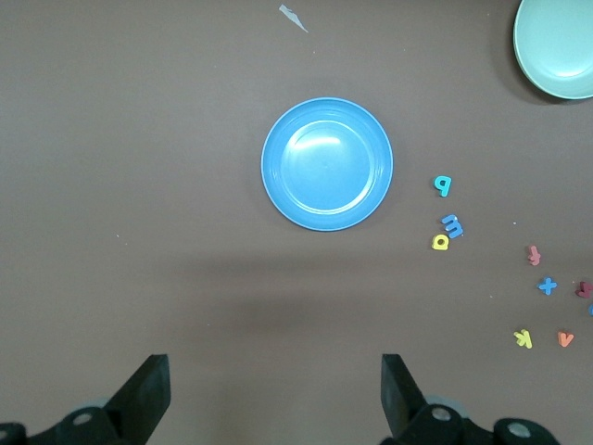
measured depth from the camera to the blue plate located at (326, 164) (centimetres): 55.2
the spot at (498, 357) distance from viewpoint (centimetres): 61.3
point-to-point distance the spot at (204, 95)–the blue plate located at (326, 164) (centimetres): 21.2
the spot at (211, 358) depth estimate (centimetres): 59.7
